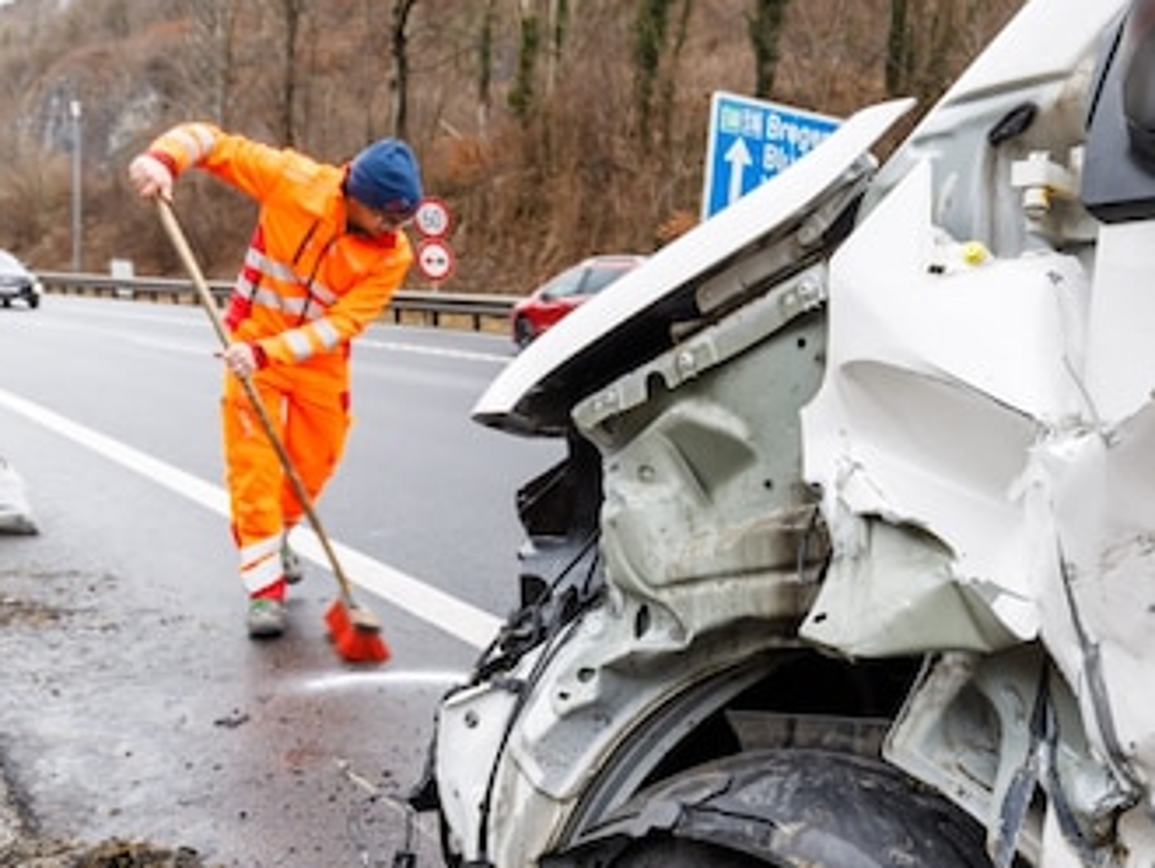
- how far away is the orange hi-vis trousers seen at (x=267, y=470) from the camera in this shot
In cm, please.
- 492.7 cm
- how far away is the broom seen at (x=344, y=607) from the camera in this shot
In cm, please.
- 481.3 cm
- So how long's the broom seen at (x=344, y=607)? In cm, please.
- 154.1 cm
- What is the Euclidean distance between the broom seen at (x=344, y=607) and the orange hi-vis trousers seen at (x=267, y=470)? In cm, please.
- 52.6 cm
